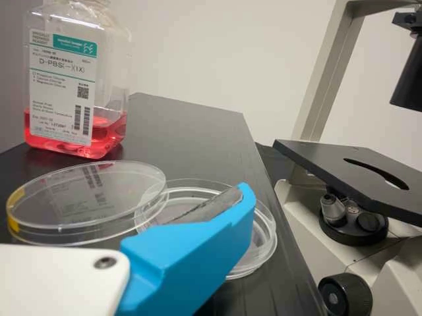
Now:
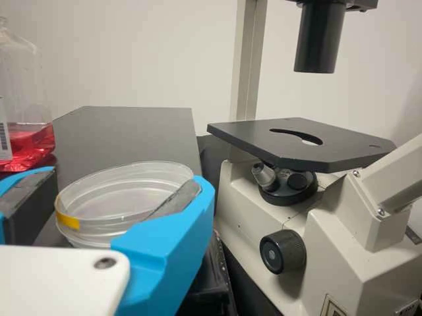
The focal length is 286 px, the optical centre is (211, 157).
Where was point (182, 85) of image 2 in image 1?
[229, 85]
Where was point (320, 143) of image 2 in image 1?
[406, 188]
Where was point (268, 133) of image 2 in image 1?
[342, 162]
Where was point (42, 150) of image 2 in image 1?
[114, 138]
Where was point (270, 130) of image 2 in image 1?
[344, 159]
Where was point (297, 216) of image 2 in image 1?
[363, 260]
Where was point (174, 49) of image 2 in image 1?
[229, 47]
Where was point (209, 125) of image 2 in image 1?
[276, 141]
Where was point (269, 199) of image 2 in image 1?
[331, 233]
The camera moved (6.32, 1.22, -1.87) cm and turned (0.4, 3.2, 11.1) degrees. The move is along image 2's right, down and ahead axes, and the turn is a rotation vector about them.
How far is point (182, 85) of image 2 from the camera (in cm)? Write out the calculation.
Same point in image 1: (229, 85)
Lens distortion: small
With the camera's turn undone = (229, 85) rotated by (-0.4, -3.2, -11.1) degrees = (199, 87)
Disparity in x = 199 − 182 = 17 px
Pixels from centre = 199 − 211 = -12 px
Depth = (focal length × move right − pixels from centre × move ahead) ÷ disparity = (286 × 6.32 − (-12) × (-1.87)) ÷ 17 = (1807.52 − 22.44) ÷ 17 = 1785.08 ÷ 17 = 105.0 cm
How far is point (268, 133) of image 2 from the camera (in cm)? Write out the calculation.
Same point in image 1: (342, 162)
Lens distortion: small
With the camera's turn undone = (342, 162) rotated by (-0.4, -3.2, -11.1) degrees = (322, 141)
Disparity in x = 322 − 268 = 54 px
Pixels from centre = 322 − 211 = 111 px
Depth = (focal length × move right − pixels from centre × move ahead) ÷ disparity = (286 × 6.32 − 111 × (-1.87)) ÷ 54 = (1807.52 − (-207.57)) ÷ 54 = 2015.09 ÷ 54 = 37.3 cm
